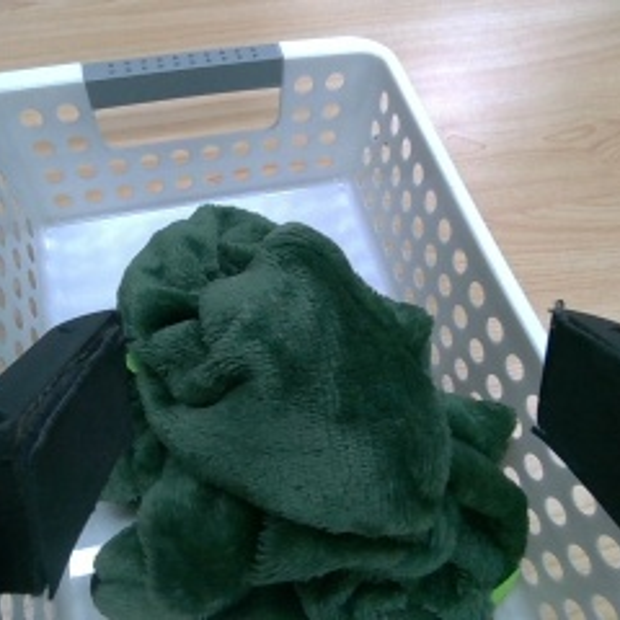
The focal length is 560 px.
Prompt: The length of the grey handle is what? Tell me briefly.
Response: 0.078 meters or so.

Prompt: How far away from the viewer does the grey handle sit? Tell me briefly.
Response: About 0.222 meters from the camera.

Prompt: What's the depth to the crumpled dark green cloth? Tell me briefly.
Response: It's 0.135 meters away.

Prompt: What is the Euclidean distance between the grey handle @ (182,73) and the crumpled dark green cloth @ (298,427)? Tell me briefly.
Response: About 0.155 meters apart.

